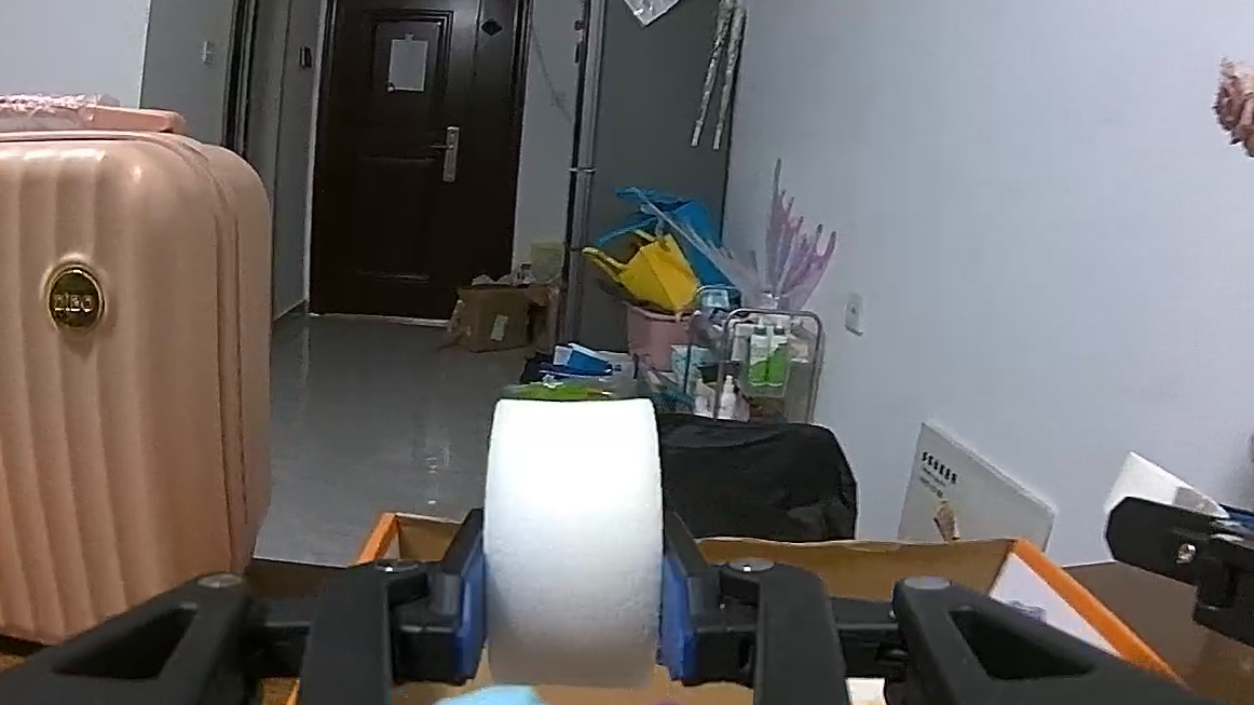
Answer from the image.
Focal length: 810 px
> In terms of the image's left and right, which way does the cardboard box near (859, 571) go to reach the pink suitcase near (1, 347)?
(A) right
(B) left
B
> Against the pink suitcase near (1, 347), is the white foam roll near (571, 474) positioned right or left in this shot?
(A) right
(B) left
A
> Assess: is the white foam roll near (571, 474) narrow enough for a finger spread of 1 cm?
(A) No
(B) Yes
A
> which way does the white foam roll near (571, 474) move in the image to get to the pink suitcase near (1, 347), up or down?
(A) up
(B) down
A
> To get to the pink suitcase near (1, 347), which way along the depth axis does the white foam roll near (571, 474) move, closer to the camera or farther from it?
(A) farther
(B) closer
A
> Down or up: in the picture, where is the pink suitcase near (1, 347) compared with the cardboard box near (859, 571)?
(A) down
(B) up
B
